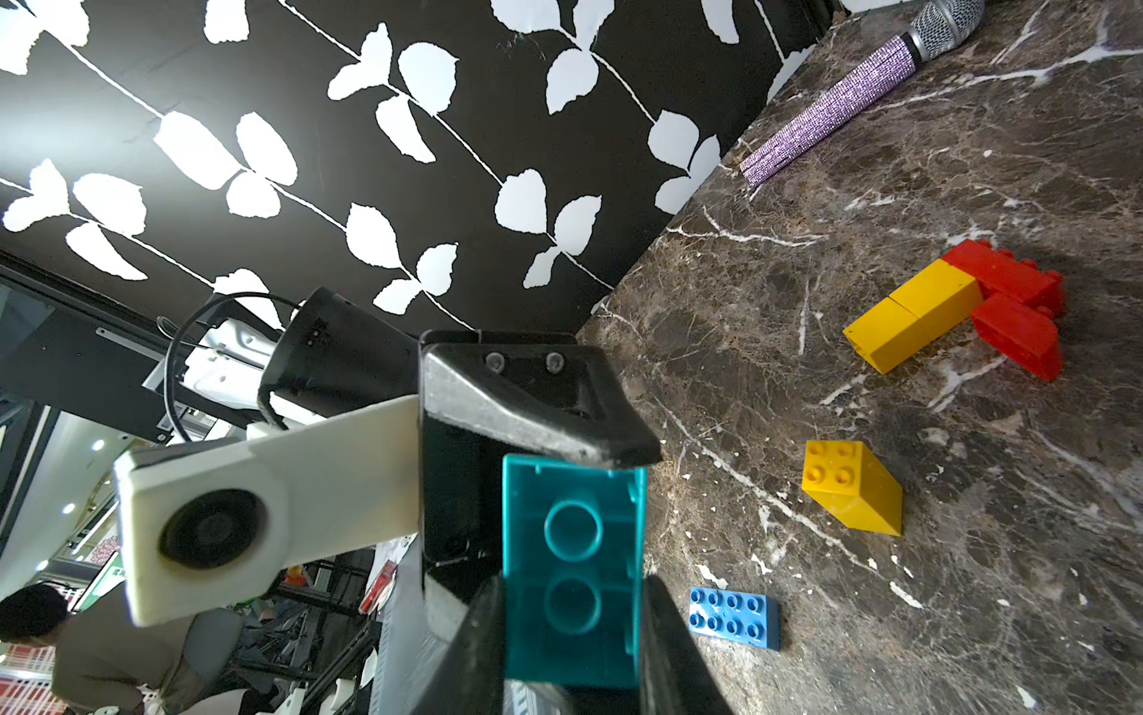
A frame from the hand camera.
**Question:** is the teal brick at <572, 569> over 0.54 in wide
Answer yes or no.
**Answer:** Yes.

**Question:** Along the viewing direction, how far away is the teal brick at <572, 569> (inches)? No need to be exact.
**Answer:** The camera is 4 in from the teal brick at <572, 569>.

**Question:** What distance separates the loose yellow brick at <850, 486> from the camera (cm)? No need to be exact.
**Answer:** Close to 24 cm.

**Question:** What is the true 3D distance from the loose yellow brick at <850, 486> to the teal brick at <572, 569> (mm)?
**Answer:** I get 222 mm.

